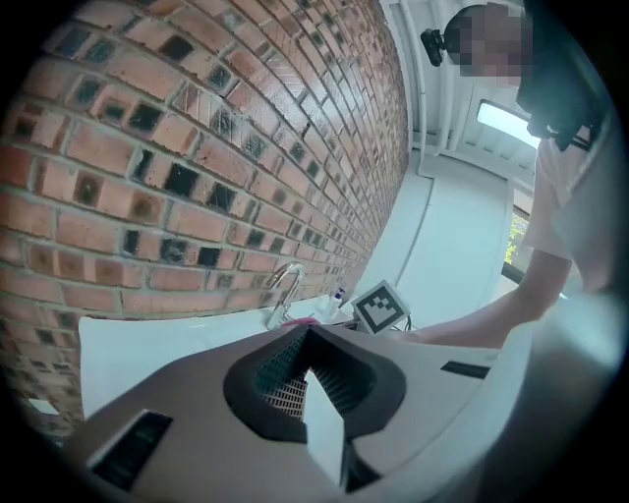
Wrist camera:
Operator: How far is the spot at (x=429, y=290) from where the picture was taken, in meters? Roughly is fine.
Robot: 1.30 meters
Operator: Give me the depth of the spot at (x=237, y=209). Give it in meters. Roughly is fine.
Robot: 0.28 meters
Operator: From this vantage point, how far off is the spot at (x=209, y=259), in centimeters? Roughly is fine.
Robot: 28 centimeters
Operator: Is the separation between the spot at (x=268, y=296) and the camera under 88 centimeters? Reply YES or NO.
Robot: YES
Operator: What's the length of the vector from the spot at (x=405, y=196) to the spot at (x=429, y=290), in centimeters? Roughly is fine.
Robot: 109 centimeters
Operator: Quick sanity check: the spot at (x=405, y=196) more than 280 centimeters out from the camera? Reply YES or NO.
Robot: NO
